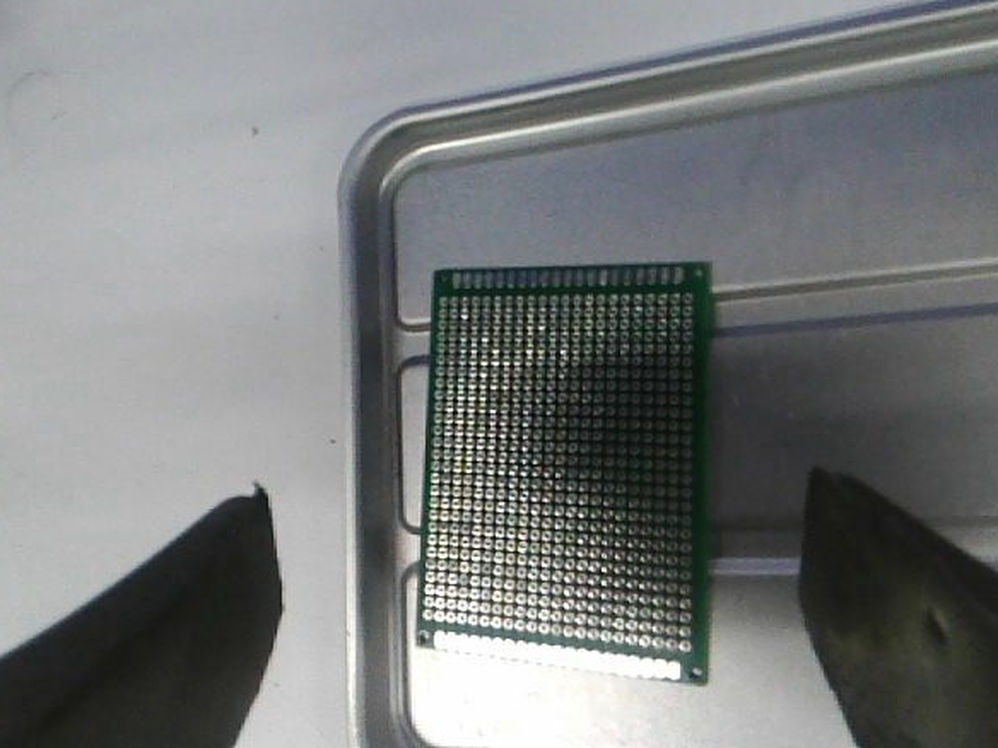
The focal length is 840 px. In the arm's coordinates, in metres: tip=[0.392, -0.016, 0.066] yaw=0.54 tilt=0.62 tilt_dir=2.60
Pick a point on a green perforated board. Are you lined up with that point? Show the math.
Green perforated board: at (568, 470)
Where the gripper would land if it went straight down: (629, 524)
Gap right in the image: about -0.013 m
Gap up in the image: about 0.010 m
Image right, in the arm's axes = (cos(yaw), sin(yaw)) = (cos(0.54), sin(0.54)) = (0.858, 0.514)
Image up, in the arm's axes = (-sin(yaw), cos(yaw)) = (-0.514, 0.858)
Move = gap right * image right + gap up * image up = -0.013 * (0.858, 0.514) + 0.010 * (-0.514, 0.858) = (-0.016, 0.002) m
Goal = tip + move = (0.392, -0.016) + (-0.016, 0.002) = (0.376, -0.014) m
Length of the move = sqrt((-0.016)^2 + 0.002^2) = 0.016 m
Lined up (within 0.02 m)? 0.016 < 0.02, so yes
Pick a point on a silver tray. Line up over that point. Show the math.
Silver tray: at (366, 441)
Where the gripper would land if it went straight down: (629, 524)
Gap right in the image: about -0.057 m
Gap up in the image: about 0.017 m
Image right, in the arm's axes = (cos(yaw), sin(yaw)) = (cos(0.54), sin(0.54)) = (0.858, 0.514)
Image up, in the arm's axes = (-sin(yaw), cos(yaw)) = (-0.514, 0.858)
Move = gap right * image right + gap up * image up = -0.057 * (0.858, 0.514) + 0.017 * (-0.514, 0.858) = (-0.058, -0.015) m
Goal = tip + move = (0.392, -0.016) + (-0.058, -0.015) = (0.334, -0.031) m
Length of the move = sqrt((-0.058)^2 + (-0.015)^2) = 0.060 m
Lined up already (within 0.02 m)? 0.060 >= 0.02, so no
